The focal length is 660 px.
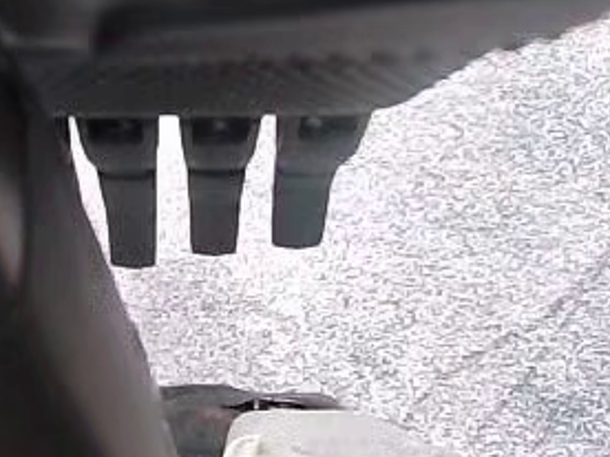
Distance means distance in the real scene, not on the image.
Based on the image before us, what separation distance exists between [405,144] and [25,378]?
644 millimetres

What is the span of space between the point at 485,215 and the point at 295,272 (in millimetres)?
183

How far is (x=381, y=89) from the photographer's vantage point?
0.260 ft

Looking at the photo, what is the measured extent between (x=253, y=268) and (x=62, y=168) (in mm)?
583

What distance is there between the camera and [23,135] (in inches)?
2.45

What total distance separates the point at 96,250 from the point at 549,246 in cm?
65.4

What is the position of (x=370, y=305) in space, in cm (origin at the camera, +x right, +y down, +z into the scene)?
(5.9, 7.4, 65.9)

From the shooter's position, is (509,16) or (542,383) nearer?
(509,16)

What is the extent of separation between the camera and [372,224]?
0.672 meters

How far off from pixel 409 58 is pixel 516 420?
2.106 ft

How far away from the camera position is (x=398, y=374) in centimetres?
65.1

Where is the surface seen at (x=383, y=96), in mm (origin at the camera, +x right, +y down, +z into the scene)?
(8, -15, 81)

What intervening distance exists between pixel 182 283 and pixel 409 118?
269 mm

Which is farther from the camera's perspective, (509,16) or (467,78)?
(467,78)

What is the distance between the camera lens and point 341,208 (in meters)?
0.672

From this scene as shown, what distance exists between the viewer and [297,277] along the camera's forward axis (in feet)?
2.152

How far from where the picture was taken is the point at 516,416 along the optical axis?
25.86 inches

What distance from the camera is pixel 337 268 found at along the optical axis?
66.1 centimetres

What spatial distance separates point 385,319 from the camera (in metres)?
0.658

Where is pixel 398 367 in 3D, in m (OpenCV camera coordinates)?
(0.086, 0.131, 0.652)
